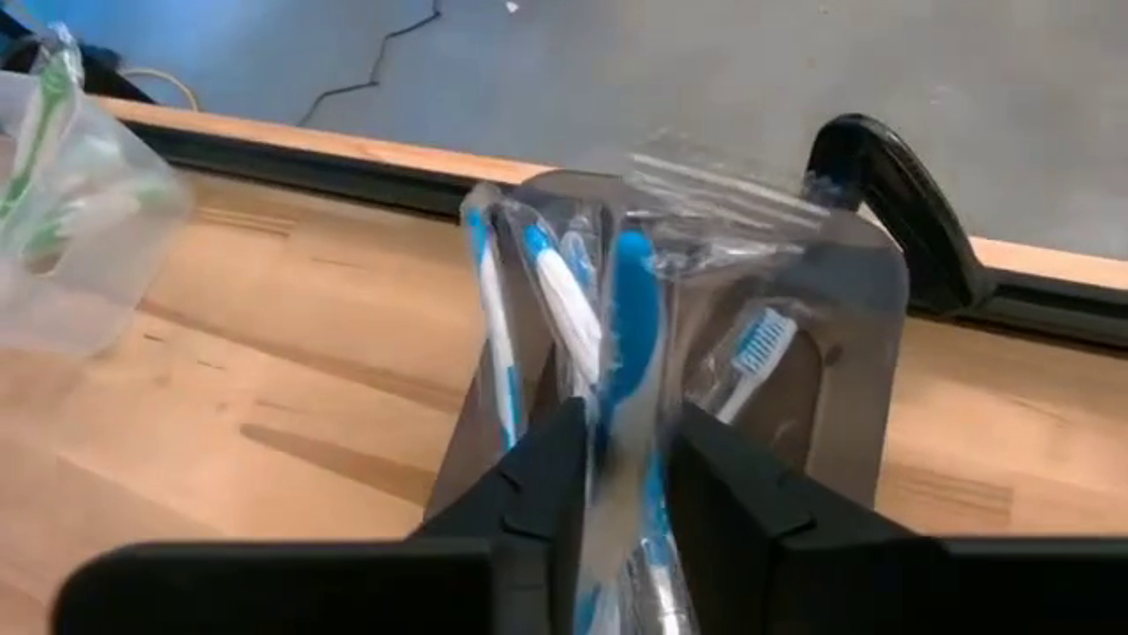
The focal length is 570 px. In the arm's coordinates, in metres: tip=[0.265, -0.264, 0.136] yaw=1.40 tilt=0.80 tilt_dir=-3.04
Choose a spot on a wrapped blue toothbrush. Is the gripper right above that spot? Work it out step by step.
Wrapped blue toothbrush: at (630, 336)
Going straight down, the gripper lands at: (629, 413)
Offset right in the image: about 0.005 m
Offset up in the image: about 0.005 m
Image right, in the arm's axes = (cos(yaw), sin(yaw)) = (cos(1.40), sin(1.40)) = (0.170, 0.985)
Image up, in the arm's axes = (-sin(yaw), cos(yaw)) = (-0.985, 0.170)
Move = offset right * image right + offset up * image up = 0.005 * (0.170, 0.985) + 0.005 * (-0.985, 0.170) = (-0.004, 0.006) m
Target = tip + move = (0.265, -0.264) + (-0.004, 0.006) = (0.261, -0.258) m
Length of the move = sqrt((-0.004)^2 + 0.006^2) = 0.007 m
Lined up (within 0.02 m)? 0.007 < 0.02, so yes
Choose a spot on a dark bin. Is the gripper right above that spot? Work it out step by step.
Dark bin: at (846, 353)
Going straight down, the gripper lands at: (629, 413)
Offset right in the image: about 0.066 m
Offset up in the image: about 0.051 m
Image right, in the arm's axes = (cos(yaw), sin(yaw)) = (cos(1.40), sin(1.40)) = (0.170, 0.985)
Image up, in the arm's axes = (-sin(yaw), cos(yaw)) = (-0.985, 0.170)
Move = offset right * image right + offset up * image up = 0.066 * (0.170, 0.985) + 0.051 * (-0.985, 0.170) = (-0.039, 0.074) m
Target = tip + move = (0.265, -0.264) + (-0.039, 0.074) = (0.226, -0.190) m
Length of the move = sqrt((-0.039)^2 + 0.074^2) = 0.084 m
Lined up (within 0.02 m)? 0.084 >= 0.02, so no
